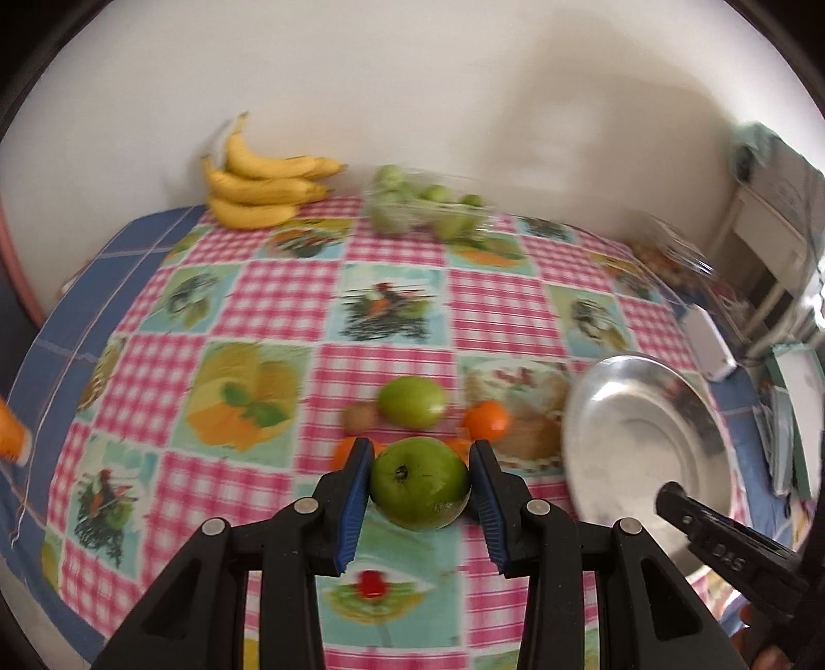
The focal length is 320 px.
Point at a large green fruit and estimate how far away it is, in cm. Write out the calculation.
Location: (413, 403)
Opposite edges: (378, 393), (445, 410)
Span in the image = sqrt((445 - 378)**2 + (410 - 393)**2) = 69 px
Physical span ~ 5.0 cm
Depth = focal length * physical span / span in the image = 320 * 5.0 / 69 = 23.2 cm
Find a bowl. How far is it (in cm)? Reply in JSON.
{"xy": [637, 429], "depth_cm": 25.6}
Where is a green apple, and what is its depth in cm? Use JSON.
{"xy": [419, 480], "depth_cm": 9.5}
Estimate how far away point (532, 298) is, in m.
0.351
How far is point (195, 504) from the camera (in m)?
0.177
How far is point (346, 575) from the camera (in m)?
0.168
